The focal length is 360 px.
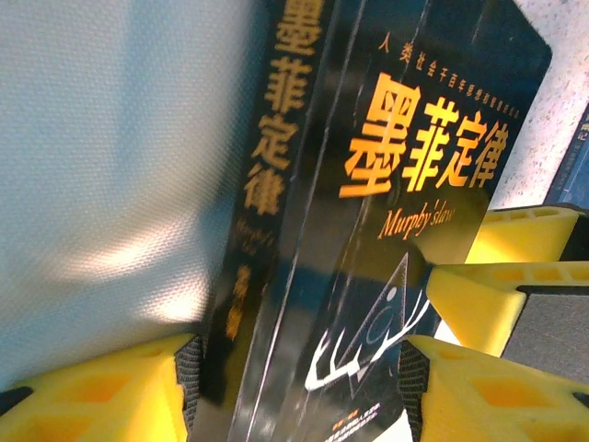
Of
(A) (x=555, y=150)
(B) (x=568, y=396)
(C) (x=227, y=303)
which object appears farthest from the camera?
(A) (x=555, y=150)

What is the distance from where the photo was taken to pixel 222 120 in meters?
0.076

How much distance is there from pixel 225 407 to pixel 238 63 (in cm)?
7.9

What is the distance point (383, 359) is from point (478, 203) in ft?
0.258

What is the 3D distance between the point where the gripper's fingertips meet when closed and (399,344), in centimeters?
7.2

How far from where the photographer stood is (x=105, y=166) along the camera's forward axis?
2.53 inches

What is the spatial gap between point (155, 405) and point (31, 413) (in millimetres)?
19

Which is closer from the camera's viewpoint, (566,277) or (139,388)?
(139,388)

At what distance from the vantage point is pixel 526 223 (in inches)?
6.77

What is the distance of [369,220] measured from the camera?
9.6cm

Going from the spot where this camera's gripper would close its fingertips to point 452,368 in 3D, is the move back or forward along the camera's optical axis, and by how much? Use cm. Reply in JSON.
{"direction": "back", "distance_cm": 2.3}

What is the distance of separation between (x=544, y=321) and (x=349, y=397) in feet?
0.231

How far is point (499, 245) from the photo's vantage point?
7.07 inches

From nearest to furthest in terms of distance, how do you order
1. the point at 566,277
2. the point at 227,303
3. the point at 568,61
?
the point at 227,303
the point at 566,277
the point at 568,61

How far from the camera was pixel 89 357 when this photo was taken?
7.2 centimetres

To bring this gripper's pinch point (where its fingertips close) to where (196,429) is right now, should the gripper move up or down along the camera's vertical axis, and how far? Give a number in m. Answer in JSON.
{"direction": "down", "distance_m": 0.020}

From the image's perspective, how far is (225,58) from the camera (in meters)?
0.071

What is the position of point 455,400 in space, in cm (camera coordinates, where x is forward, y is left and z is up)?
(6.3, -2.9, -3.2)

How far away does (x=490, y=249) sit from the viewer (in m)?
0.182

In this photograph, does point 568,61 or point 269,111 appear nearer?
point 269,111

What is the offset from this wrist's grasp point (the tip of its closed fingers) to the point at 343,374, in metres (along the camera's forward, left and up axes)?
(0.027, -0.015, -0.017)

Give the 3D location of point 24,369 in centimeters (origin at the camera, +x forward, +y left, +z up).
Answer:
(6.8, 5.2, -2.9)

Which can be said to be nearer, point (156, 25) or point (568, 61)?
point (156, 25)

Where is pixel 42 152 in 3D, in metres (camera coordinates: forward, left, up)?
(0.058, 0.041, 0.011)

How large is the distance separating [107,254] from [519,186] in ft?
0.827

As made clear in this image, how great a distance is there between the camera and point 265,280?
0.078 m

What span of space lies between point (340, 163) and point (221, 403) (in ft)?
0.211
